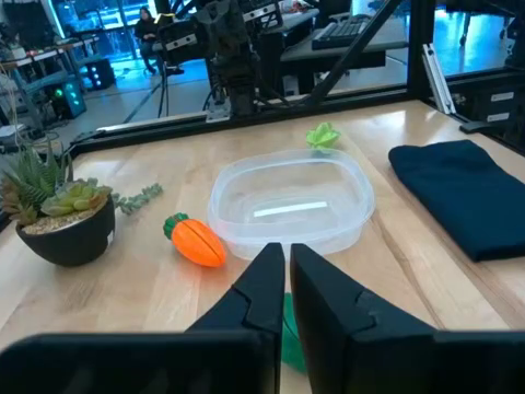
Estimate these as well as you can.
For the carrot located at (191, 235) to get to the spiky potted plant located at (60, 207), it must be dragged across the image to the left.
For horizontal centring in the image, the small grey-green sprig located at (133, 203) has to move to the right.
